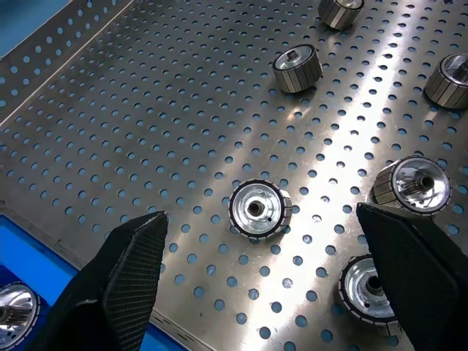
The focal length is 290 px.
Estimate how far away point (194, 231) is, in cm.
21.9
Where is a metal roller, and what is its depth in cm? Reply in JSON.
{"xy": [296, 67], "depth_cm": 23.5}
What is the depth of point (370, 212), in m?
0.098
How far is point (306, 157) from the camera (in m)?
0.231
